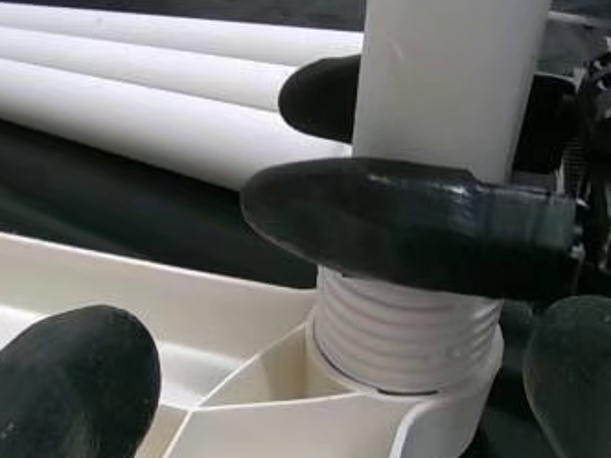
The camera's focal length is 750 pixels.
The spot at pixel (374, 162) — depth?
14.4 centimetres.
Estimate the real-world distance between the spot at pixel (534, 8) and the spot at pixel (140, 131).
Best guess: 22.9 centimetres.
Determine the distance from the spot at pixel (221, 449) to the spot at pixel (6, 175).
It comes to 20.5 centimetres.
